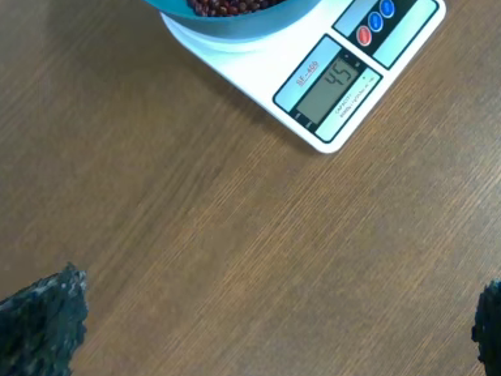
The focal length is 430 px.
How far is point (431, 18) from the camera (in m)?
0.33
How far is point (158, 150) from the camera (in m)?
0.35
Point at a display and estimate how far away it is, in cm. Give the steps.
Position in the image: (341, 73)
Opposite edges: (306, 116), (348, 64)
Size in pixels = √((348 − 306)² + (116 − 64)²) = 67 px
Actual size ≈ 5.1 cm
Distance = focal length × actual size / size in pixels = 430 × 5.1 / 67 = 32.7 cm
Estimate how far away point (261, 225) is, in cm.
32.3
